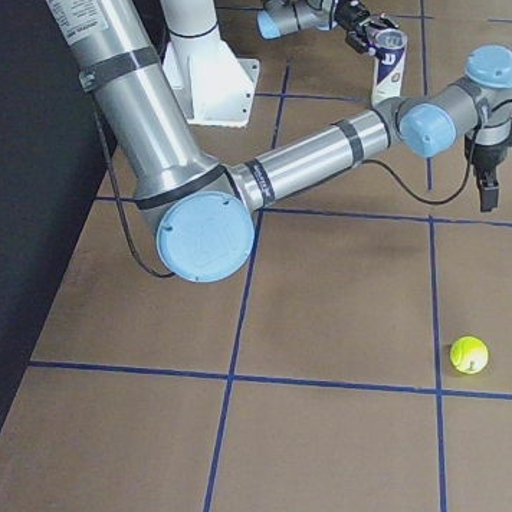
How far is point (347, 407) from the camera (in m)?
0.987
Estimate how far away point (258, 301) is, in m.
1.114
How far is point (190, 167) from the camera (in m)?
0.633
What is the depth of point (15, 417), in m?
0.978
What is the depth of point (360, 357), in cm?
104.4
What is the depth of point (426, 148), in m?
0.783
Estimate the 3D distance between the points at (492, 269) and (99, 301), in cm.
84.1
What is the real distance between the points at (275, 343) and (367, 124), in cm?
47.6
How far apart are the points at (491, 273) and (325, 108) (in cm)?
63.4
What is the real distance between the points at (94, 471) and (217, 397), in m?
0.238
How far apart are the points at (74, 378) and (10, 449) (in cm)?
15.0
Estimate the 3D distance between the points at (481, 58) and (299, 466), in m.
0.738
